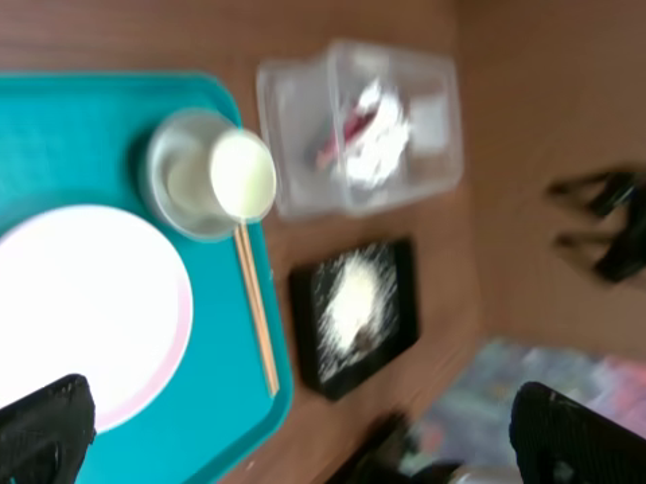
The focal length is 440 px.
| pixel x=224, y=170 distance to camera | 0.37 metres |
| Euclidean pixel x=470, y=66–pixel x=224, y=170 | 0.80 metres |
| pixel x=57, y=24 z-depth | 0.35 metres |
| closer to viewer pixel x=399, y=137 vs pixel x=470, y=66 | Pixel x=399, y=137 |
| more distant: pixel x=179, y=132 or pixel x=561, y=313 | Pixel x=561, y=313 |
| sensor-to-pixel x=81, y=274 distance | 0.35 metres |
